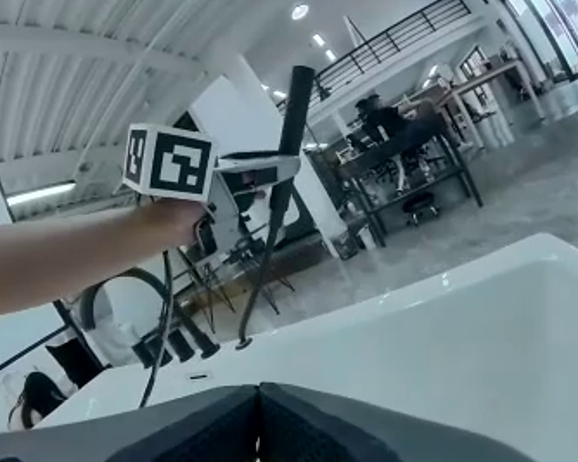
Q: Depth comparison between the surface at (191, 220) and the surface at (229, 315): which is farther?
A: the surface at (229, 315)
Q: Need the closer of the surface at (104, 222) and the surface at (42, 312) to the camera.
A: the surface at (104, 222)
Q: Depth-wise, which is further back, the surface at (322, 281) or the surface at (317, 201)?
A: the surface at (317, 201)
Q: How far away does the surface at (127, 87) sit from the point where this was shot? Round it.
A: roughly 2.6 meters
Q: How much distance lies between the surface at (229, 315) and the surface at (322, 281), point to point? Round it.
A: roughly 1.2 meters
